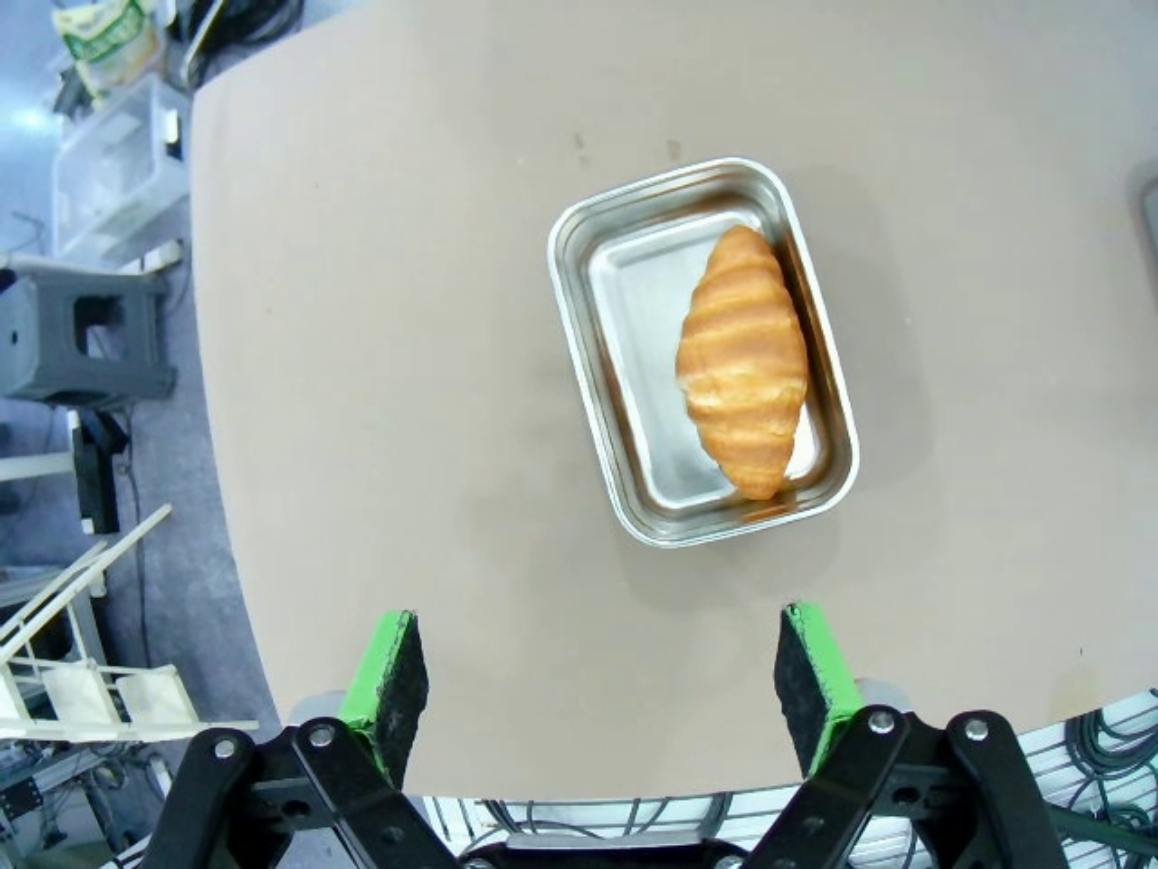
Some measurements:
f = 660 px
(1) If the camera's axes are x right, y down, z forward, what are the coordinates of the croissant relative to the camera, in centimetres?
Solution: [8.3, -4.1, 32.2]
